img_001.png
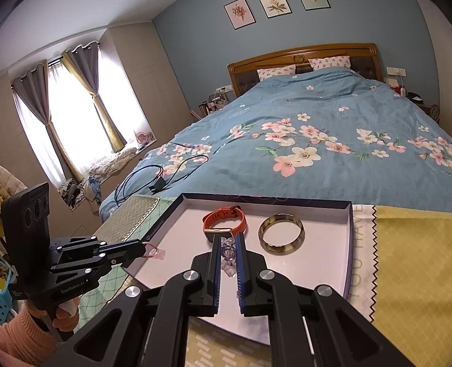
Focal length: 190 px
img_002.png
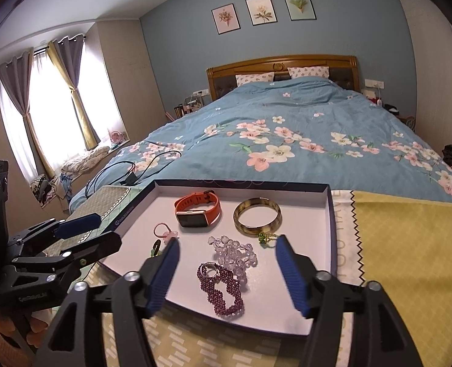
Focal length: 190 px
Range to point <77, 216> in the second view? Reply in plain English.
The depth of point <77, 216> in the second view is 0.35 meters.
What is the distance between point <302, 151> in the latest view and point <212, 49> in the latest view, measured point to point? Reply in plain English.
Taking depth into account, point <302, 151> in the latest view and point <212, 49> in the latest view are 2.20 meters apart.
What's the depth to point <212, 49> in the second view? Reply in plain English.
The distance between the lens and point <212, 49> in the second view is 1.96 meters.
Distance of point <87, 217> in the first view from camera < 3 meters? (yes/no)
Yes.
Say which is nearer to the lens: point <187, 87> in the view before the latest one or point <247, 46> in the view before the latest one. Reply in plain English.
For point <187, 87> in the view before the latest one versus point <247, 46> in the view before the latest one, closer to the camera is point <247, 46> in the view before the latest one.
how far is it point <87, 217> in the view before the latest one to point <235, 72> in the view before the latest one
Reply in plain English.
A straight line from point <87, 217> in the view before the latest one to point <235, 72> in the view before the latest one would be 2.46 meters long.
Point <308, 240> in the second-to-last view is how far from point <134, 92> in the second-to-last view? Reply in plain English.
The vector from point <134, 92> in the second-to-last view to point <308, 240> in the second-to-last view has a length of 2.60 meters.
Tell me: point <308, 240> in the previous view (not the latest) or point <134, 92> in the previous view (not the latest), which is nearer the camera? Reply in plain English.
Comparing point <308, 240> in the previous view (not the latest) and point <134, 92> in the previous view (not the latest), the smaller distance from the camera belongs to point <308, 240> in the previous view (not the latest).
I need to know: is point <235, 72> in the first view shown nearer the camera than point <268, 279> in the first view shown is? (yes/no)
No.
